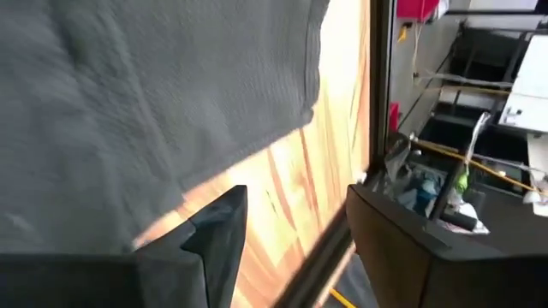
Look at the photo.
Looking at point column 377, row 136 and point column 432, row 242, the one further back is point column 377, row 136.
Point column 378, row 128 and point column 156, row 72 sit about 33.5 cm from each other.
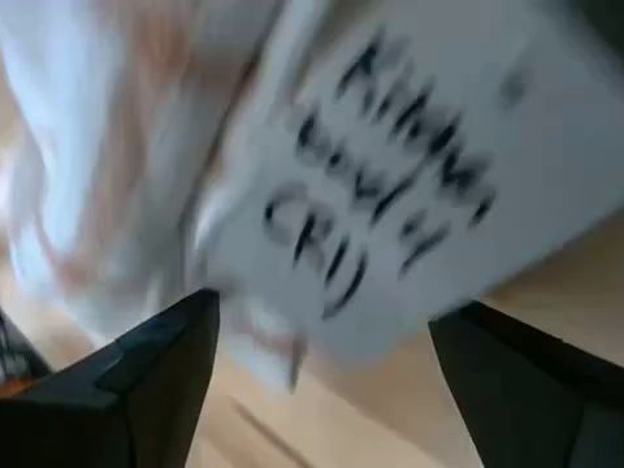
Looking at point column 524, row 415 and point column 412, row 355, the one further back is point column 412, row 355.
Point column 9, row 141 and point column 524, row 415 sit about 34.5 cm from each other.
